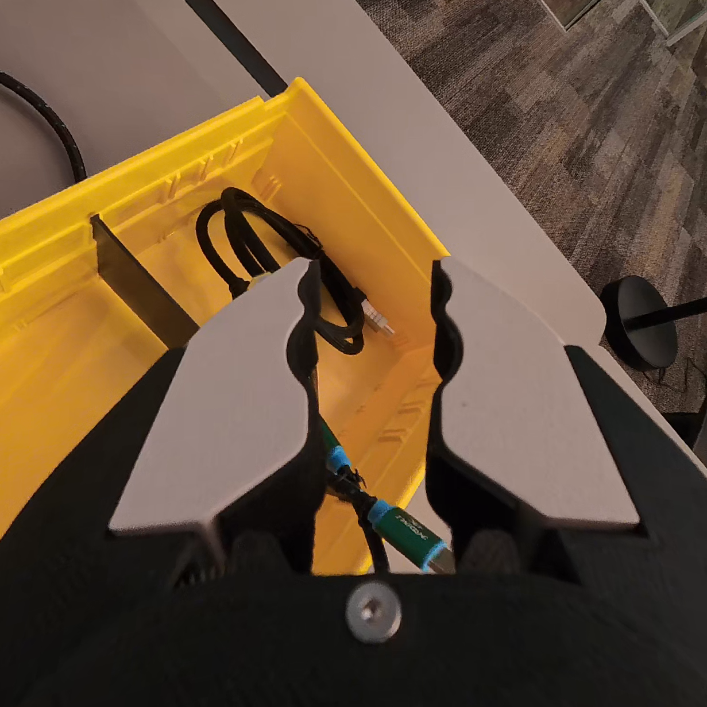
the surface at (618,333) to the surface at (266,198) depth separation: 132.7 cm
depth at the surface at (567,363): 8.9 cm
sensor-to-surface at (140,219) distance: 25.6 cm
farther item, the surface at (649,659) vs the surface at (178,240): the surface at (178,240)
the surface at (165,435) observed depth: 8.0 cm
